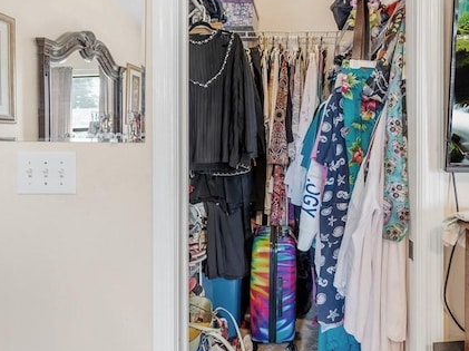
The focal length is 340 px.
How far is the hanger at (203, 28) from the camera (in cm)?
161.9
